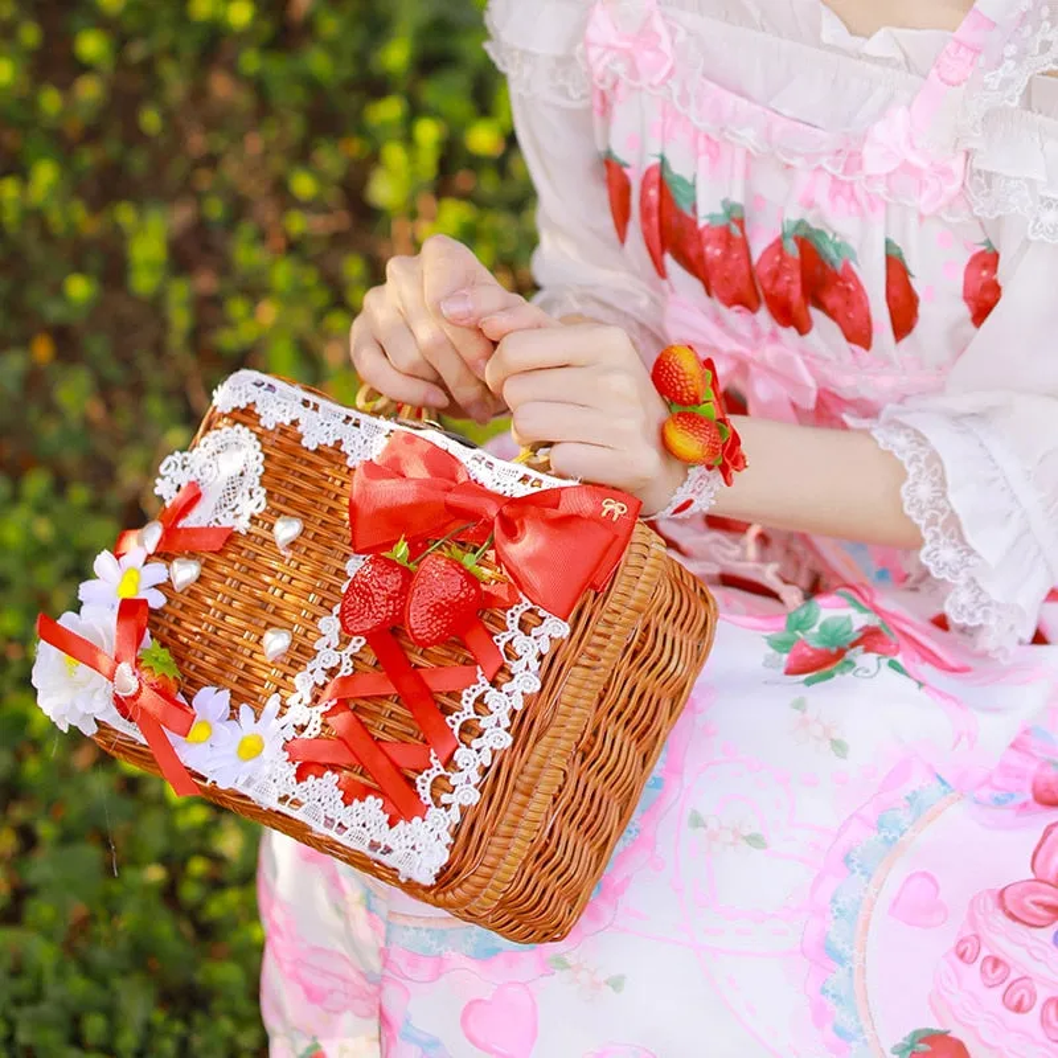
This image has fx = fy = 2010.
Q1. What is the direct line distance between point <307, 409> and the strawberry bracelet at <696, 429>? No need to be exact.
A1. About 16 cm apart.

Q2. From the camera, how far is the red satin bow at <521, 525>? No need to be exact.
A2. Its depth is about 78 cm.

Q3. How much distance separates the camera from point <307, 409>? No need to be exact.
A3. 85 cm or so.

Q4. How far off is the wicker basket purse at <389, 710> from point <634, 579>? No need to be exact.
A4. Close to 11 cm.

Q5. What depth does the camera see point <704, 117> at? No need to be exact.
A5. About 92 cm from the camera.

Q6. How far does the camera sit from the strawberry bracelet? No need to be exact.
A6. About 83 cm from the camera.

